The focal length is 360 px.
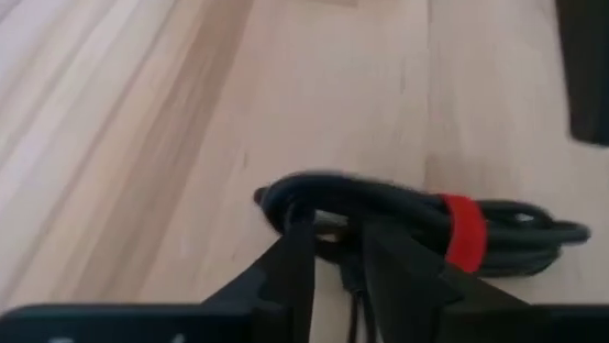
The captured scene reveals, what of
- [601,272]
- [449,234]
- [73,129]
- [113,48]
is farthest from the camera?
[113,48]

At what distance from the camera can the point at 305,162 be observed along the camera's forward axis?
0.172 meters

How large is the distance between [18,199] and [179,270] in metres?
0.083

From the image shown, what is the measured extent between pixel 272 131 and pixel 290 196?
0.254 feet

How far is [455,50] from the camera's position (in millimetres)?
214

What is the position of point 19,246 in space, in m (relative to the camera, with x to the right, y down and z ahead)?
(-0.119, 0.031, 0.148)

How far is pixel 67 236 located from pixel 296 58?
14.4cm

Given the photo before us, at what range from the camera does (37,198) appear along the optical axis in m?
0.159

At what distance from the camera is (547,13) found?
234 millimetres

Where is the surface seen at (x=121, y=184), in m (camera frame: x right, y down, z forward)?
(-0.084, 0.006, 0.164)

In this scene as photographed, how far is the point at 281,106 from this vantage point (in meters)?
0.189

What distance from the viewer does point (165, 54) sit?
0.204 metres

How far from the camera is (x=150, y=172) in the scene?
16.7cm

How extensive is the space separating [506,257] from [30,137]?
218mm

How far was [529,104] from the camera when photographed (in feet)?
0.639

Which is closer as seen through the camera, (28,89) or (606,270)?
(606,270)

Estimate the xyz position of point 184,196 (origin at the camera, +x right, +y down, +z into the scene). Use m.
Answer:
(-0.055, 0.011, 0.162)

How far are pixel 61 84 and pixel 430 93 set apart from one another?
20.1cm

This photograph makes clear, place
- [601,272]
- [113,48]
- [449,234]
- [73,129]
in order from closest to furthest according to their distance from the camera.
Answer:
[449,234] → [601,272] → [73,129] → [113,48]

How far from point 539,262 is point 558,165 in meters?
0.070

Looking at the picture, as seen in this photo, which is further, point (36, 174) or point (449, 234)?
point (36, 174)

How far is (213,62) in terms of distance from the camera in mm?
203

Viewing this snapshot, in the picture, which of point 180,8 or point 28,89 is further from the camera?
point 180,8
